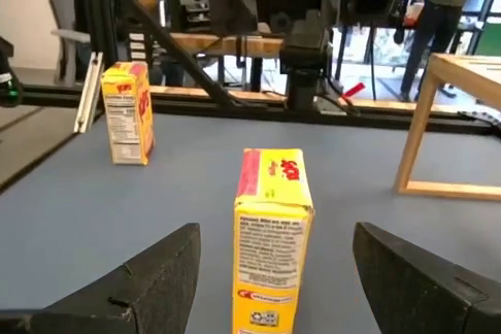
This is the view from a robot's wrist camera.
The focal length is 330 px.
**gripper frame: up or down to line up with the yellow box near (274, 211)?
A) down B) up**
A) down

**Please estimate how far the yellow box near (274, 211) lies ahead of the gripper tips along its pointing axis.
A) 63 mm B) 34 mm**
A) 63 mm

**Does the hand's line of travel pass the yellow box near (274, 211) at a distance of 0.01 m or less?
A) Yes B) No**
B) No

